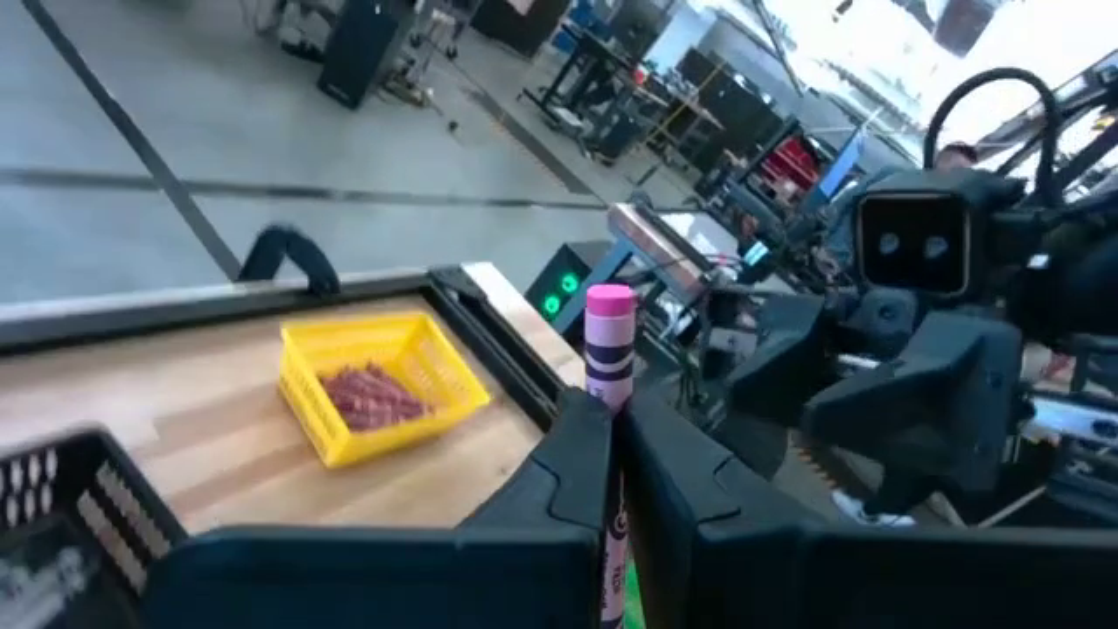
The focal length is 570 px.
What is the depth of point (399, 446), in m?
0.470
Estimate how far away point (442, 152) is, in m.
3.601
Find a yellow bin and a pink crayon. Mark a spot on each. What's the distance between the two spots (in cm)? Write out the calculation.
Yellow bin: at (397, 341), depth: about 53.5 cm
Pink crayon: at (612, 297), depth: about 9.8 cm
Offset across the image: about 16.6 cm
Depth offset = 53.5 - 9.8 = 43.7 cm
Total distance = sqrt(offset across the image^2 + depth offset^2) = sqrt(16.6^2 + 43.7^2) = 46.7 cm
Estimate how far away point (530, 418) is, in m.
0.624
